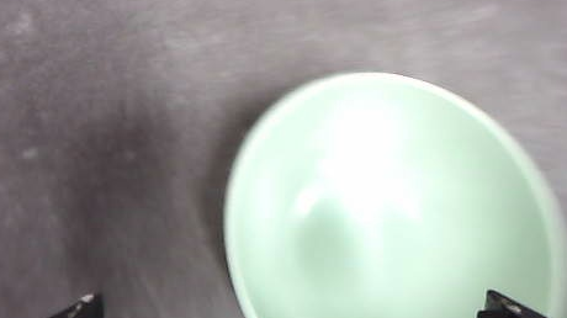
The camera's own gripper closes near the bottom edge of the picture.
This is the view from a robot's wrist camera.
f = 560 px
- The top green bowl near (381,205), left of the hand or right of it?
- Looks like right.
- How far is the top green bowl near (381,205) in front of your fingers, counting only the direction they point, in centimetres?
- Roughly 13.7 centimetres.
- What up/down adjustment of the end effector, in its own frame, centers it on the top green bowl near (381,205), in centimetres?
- Go 2.5 centimetres down.
